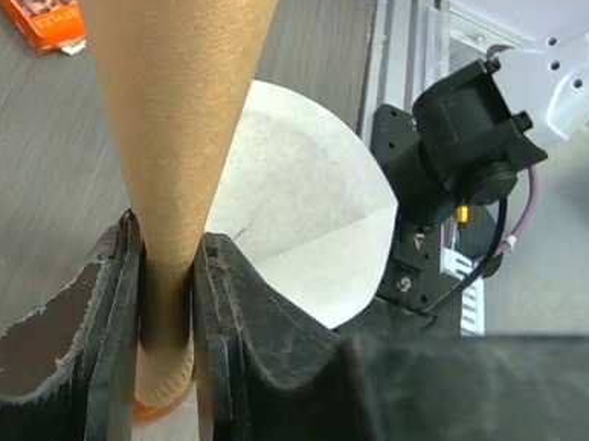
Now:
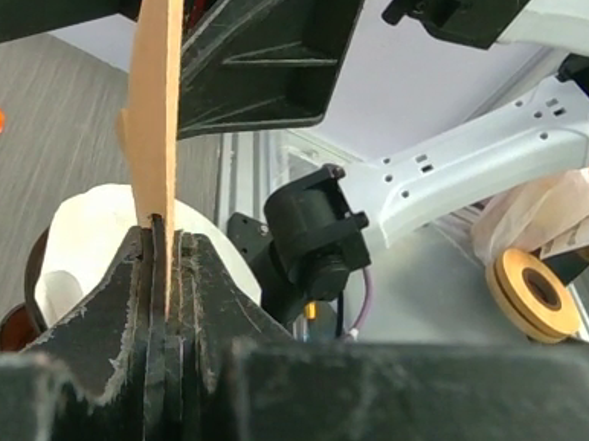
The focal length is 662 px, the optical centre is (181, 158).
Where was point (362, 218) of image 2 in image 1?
[524, 120]
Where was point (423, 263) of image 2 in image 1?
out of view
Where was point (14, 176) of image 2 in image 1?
hidden
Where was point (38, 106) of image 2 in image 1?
out of view
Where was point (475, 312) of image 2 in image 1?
out of view
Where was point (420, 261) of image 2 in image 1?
out of view
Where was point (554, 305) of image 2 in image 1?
out of view
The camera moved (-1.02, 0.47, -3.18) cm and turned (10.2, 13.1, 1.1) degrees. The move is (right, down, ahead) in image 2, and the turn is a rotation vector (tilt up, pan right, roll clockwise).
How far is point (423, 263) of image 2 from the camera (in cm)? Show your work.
In image 1: out of view, so can't triangulate
Estimated depth ~ 80.6 cm
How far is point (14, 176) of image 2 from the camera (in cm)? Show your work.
In image 1: hidden, so can't triangulate
Estimated depth ~ 58.4 cm
